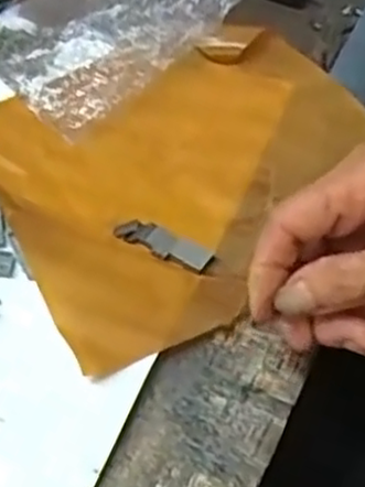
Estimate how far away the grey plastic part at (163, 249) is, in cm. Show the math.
Edges: (120, 224), (208, 265)
Real size ≈ 4.7 cm
Apparent size = sqrt((208 - 120)^2 + (265 - 224)^2) = 97 px
Focal length ≈ 760 px
Distance from the camera = focal length * real size / apparent size = 760 * 4.7 / 97 = 36.8 cm
